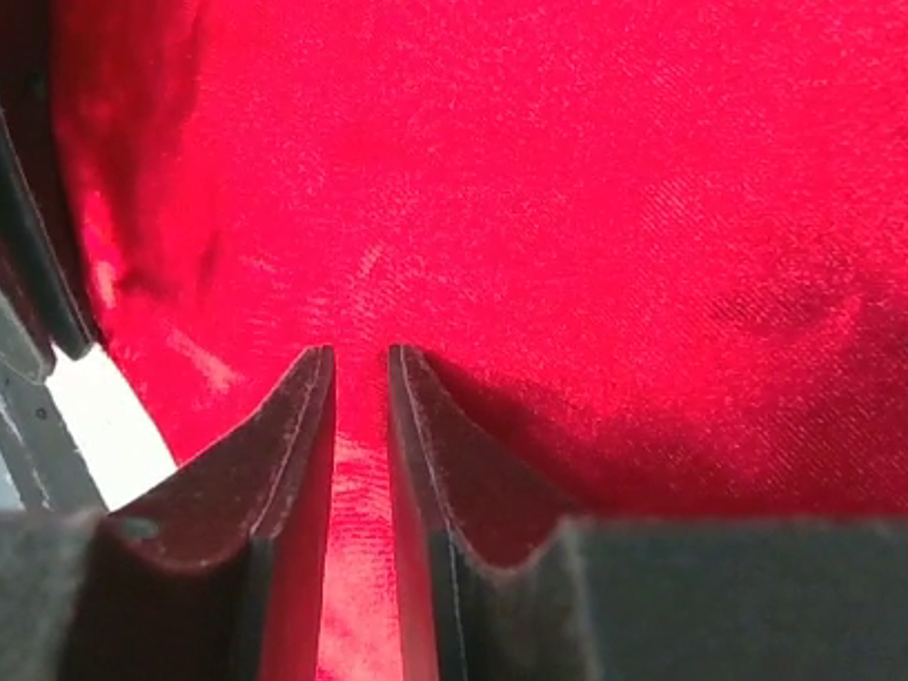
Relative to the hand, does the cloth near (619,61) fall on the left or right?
Right, judging by the image.
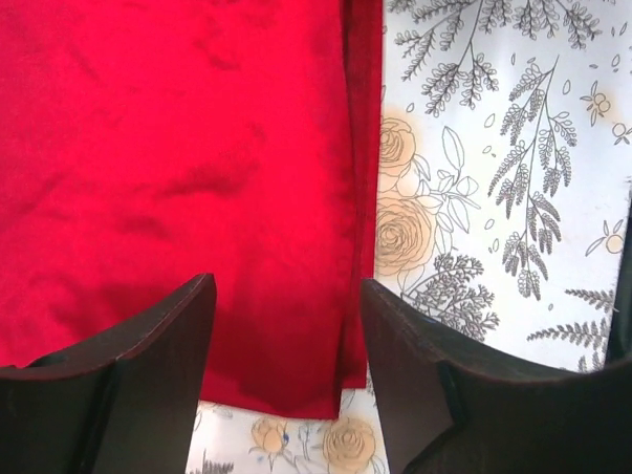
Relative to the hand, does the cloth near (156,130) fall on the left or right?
Left, judging by the image.
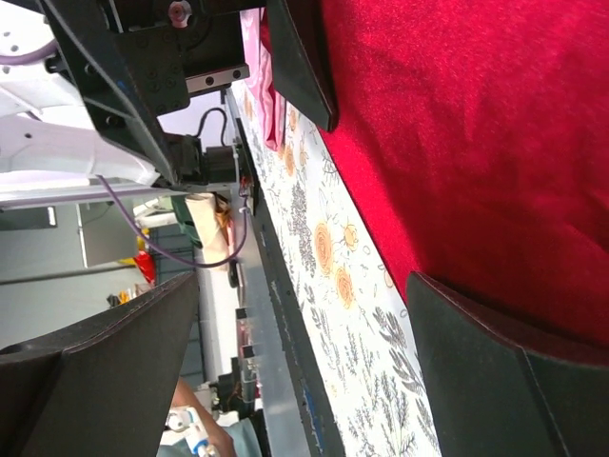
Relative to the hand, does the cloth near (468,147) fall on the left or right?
Right, judging by the image.
